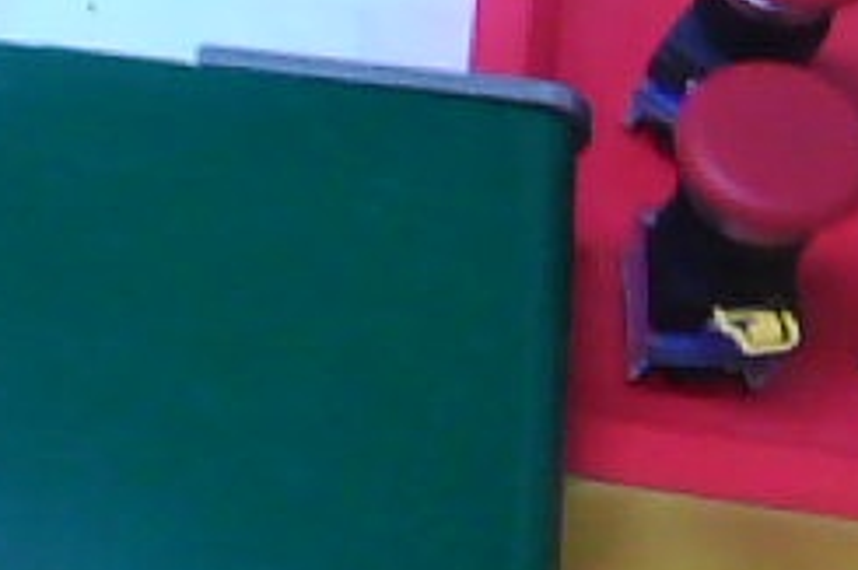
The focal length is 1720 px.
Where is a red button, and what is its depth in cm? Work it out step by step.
Location: (772, 145)
Edge pixels: (725, 71), (818, 227)
Span in the image = √((818 - 725)² + (227 - 71)²) = 182 px
True span ≈ 3.6 cm
Depth = focal length × true span / span in the image = 1720 × 3.6 / 182 = 34.0 cm
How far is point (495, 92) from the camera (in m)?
0.346
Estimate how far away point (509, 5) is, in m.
0.404
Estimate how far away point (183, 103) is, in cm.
34.5
